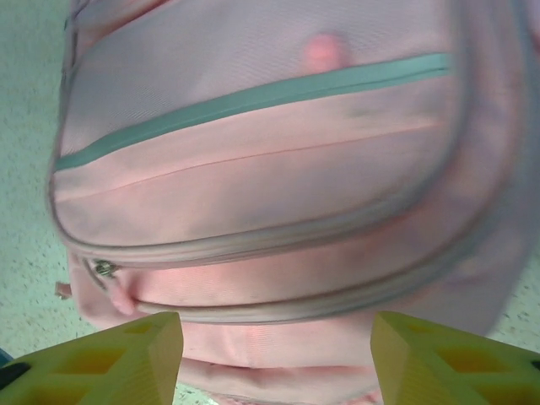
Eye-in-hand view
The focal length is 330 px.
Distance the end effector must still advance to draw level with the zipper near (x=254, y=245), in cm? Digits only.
4.3

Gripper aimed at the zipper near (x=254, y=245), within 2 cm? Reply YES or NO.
YES

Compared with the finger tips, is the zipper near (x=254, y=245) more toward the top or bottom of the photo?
top

